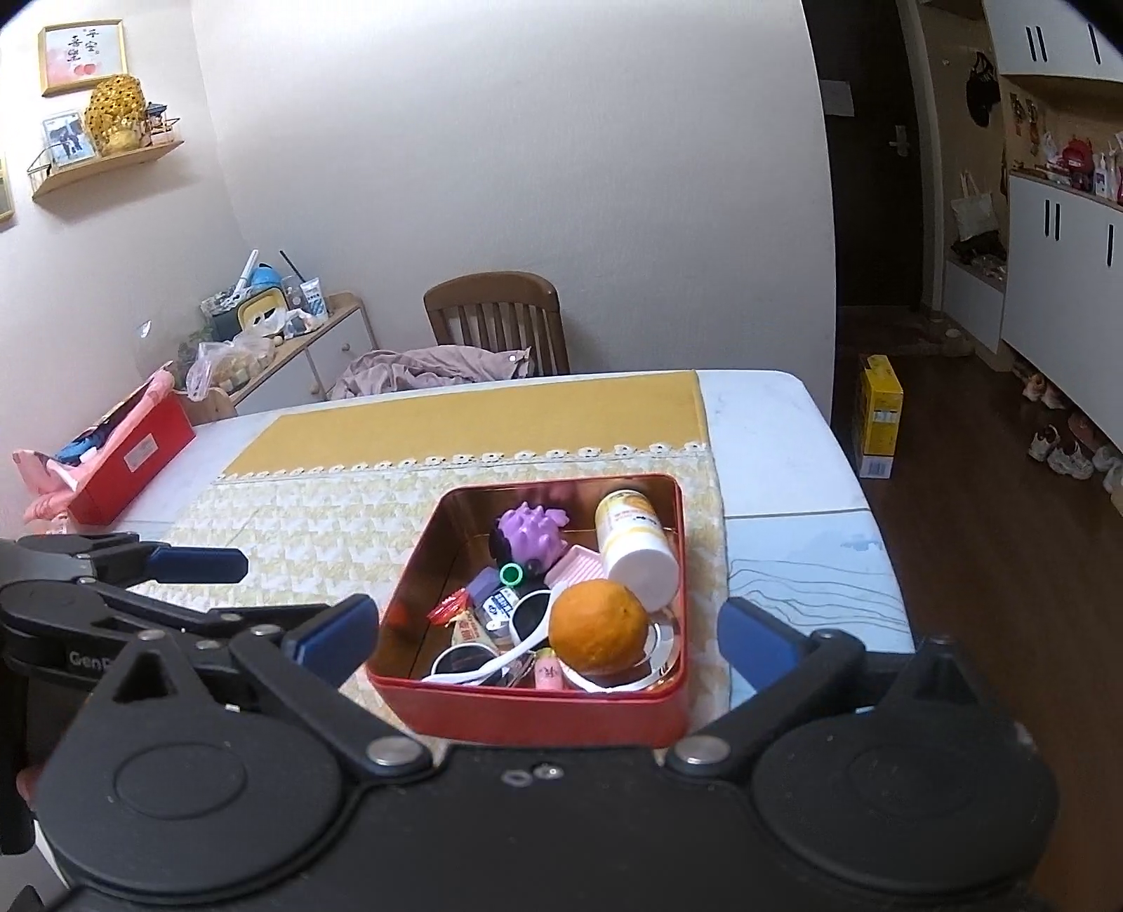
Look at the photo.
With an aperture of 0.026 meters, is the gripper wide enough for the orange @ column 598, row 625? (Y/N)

N

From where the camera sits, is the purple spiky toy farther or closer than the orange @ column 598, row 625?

farther

